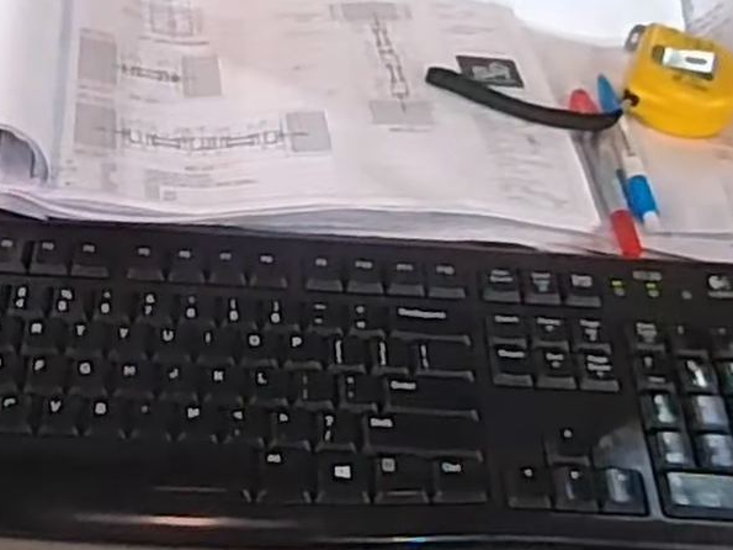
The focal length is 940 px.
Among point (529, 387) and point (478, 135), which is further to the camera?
point (478, 135)

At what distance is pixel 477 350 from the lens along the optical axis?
42.4cm

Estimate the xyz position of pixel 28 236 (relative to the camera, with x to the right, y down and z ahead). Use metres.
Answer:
(-0.157, -0.018, 0.425)

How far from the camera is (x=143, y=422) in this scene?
37.8 centimetres

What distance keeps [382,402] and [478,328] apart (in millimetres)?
61

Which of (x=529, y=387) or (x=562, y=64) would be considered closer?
(x=529, y=387)

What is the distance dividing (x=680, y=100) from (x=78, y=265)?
34.7 cm

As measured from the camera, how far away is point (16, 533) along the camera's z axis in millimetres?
356

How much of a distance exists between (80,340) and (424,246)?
16.7 centimetres

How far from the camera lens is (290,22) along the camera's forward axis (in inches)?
21.69

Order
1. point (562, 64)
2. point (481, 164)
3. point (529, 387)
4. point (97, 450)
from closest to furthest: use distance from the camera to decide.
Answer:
point (97, 450) → point (529, 387) → point (481, 164) → point (562, 64)

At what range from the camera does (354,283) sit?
0.44 meters

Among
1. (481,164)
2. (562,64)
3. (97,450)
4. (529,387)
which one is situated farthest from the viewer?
(562,64)

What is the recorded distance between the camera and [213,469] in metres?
0.37

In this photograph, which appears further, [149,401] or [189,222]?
[189,222]

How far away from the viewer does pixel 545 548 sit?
385 mm

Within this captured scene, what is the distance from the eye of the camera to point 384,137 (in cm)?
48.8

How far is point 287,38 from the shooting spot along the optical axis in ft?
1.77

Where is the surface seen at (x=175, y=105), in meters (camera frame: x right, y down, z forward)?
(-0.100, -0.089, 0.488)

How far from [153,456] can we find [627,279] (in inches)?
9.35

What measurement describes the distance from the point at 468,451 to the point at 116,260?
0.18m

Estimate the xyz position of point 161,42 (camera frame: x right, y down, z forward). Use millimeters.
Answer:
(-115, -131, 525)

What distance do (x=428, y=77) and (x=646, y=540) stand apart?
26.6 centimetres
